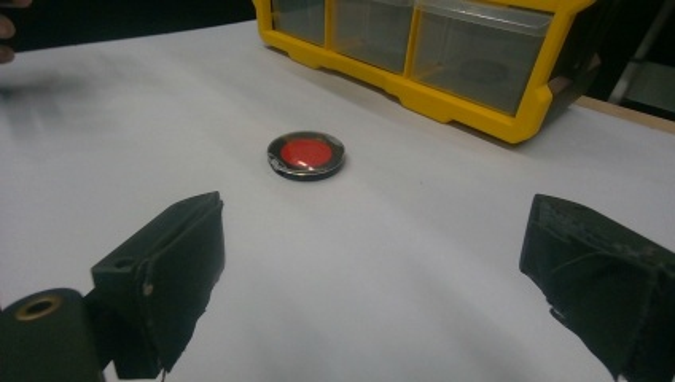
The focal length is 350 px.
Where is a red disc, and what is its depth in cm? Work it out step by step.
Location: (306, 153)
Edge pixels: (280, 152), (331, 152)
Size in the image = 331 - 280 = 51 px
Real size ≈ 4.0 cm
Depth = focal length × real size / size in the image = 350 × 4.0 / 51 = 27.5 cm
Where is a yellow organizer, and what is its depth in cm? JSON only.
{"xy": [457, 54], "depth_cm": 30.7}
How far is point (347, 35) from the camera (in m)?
0.394
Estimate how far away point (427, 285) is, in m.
0.188
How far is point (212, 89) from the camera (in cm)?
38.1
